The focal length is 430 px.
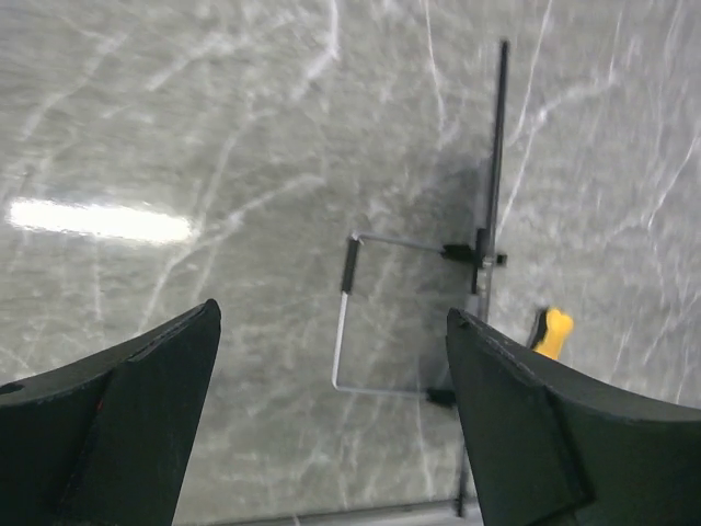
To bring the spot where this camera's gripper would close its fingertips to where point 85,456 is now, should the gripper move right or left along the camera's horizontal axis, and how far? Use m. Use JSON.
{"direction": "left", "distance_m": 0.041}

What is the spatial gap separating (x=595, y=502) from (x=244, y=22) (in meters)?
0.441

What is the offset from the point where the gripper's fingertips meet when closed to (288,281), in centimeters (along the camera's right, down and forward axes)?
(-4.9, -0.4, 24.5)

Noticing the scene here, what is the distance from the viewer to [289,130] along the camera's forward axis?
15.84 inches

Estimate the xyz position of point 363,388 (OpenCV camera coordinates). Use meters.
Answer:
(0.014, 0.118, 0.414)

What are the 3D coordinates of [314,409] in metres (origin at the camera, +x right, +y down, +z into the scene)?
(-0.032, 0.133, 0.397)

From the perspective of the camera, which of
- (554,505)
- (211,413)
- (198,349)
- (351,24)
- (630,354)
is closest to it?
(554,505)

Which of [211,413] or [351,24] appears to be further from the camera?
[351,24]

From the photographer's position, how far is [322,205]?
0.410 meters

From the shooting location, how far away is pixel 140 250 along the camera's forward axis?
354 millimetres

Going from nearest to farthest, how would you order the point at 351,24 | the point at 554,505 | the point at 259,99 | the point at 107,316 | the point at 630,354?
the point at 554,505 → the point at 107,316 → the point at 259,99 → the point at 351,24 → the point at 630,354

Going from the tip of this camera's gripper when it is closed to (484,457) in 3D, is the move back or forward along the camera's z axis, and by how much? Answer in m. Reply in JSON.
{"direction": "back", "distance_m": 0.042}

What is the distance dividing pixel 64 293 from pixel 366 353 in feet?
0.862

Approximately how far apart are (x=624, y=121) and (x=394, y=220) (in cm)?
36.9

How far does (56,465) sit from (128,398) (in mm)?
22

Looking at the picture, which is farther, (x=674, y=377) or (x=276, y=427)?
(x=674, y=377)

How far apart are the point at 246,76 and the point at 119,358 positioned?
0.357 metres

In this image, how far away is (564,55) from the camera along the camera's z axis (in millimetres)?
527

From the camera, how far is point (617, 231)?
54.2 cm

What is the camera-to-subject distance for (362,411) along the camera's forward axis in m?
0.412

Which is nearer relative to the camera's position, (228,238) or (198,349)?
(198,349)

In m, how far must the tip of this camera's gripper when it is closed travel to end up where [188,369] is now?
0.050

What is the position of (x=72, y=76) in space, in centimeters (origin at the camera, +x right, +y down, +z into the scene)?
(-22.4, -15.3, 34.3)

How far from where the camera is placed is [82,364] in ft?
0.304

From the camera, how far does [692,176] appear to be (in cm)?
59.9

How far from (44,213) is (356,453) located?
1.111 feet

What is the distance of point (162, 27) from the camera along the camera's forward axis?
0.368 meters
